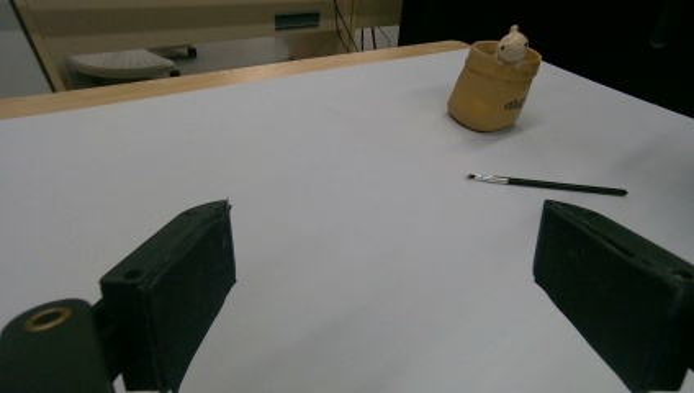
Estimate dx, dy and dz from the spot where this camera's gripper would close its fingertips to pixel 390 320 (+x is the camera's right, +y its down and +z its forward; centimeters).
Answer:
(1.5, 6.4, 9.1)

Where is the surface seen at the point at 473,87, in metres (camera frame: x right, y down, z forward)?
(0.132, -0.114, 0.371)

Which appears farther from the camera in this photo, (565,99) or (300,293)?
(565,99)

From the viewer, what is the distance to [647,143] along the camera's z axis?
40.9cm

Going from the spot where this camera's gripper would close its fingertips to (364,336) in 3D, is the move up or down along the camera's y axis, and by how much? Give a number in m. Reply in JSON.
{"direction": "down", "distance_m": 0.070}

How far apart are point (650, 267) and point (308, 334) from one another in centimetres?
16.2

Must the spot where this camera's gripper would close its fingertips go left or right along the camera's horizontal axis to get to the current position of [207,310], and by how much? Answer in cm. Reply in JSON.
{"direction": "left", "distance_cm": 4.1}

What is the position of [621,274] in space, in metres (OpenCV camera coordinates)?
(0.054, 0.015, 0.070)

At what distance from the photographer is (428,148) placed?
13.96 inches

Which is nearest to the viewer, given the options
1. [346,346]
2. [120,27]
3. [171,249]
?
[171,249]

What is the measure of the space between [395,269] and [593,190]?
0.711 feet

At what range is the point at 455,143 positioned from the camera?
1.205 ft

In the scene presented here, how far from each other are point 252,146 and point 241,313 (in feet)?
0.563

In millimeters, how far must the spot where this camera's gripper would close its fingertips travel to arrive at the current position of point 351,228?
146

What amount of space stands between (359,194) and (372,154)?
6.2 centimetres

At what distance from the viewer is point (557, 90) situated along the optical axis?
51.3 cm

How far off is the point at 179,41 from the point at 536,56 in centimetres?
133.1

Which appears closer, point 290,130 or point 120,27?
point 290,130

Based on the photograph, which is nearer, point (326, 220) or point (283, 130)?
point (326, 220)

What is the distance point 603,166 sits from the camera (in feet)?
1.184

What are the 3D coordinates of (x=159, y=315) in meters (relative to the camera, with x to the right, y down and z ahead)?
(-0.033, 0.021, 0.063)

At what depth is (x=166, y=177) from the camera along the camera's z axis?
0.281 metres

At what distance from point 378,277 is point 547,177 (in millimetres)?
212

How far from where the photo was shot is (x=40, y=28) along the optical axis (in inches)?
42.27

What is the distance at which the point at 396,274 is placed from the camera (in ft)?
0.757

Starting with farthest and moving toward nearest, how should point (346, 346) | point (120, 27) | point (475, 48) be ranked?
point (120, 27) > point (475, 48) > point (346, 346)

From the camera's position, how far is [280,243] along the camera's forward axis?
0.241 metres
